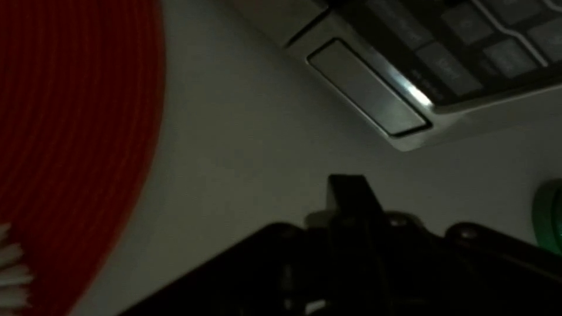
Question: Whats the length of the silver rectangular button located at <333, 60>
Give it in mm.
Answer: 62 millimeters.

Question: Camera-to-long button located at <434, 56> range (mm)?
Answer: I'd estimate 174 millimeters.

